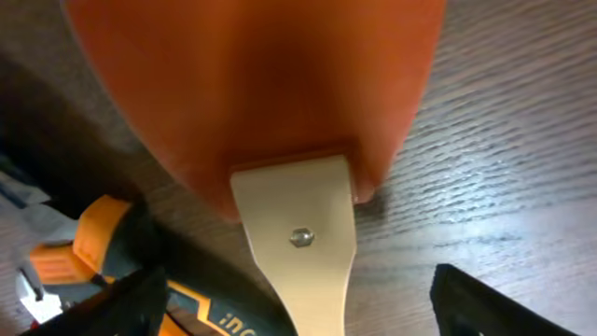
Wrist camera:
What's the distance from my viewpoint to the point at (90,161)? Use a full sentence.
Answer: In camera coordinates, the point at (90,161) has a depth of 0.103 meters.
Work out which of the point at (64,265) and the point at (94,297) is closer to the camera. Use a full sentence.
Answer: Of the point at (64,265) and the point at (94,297), the one in front from the camera's view is the point at (94,297).
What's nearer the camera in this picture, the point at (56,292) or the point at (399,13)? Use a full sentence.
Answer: Of the two, the point at (56,292) and the point at (399,13), the one nearest the camera is the point at (399,13).
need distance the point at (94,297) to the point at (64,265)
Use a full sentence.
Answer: Measured point to point, the point at (94,297) and the point at (64,265) are 0.040 meters apart.
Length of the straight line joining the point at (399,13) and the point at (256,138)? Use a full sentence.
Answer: The point at (399,13) and the point at (256,138) sit about 0.051 meters from each other.
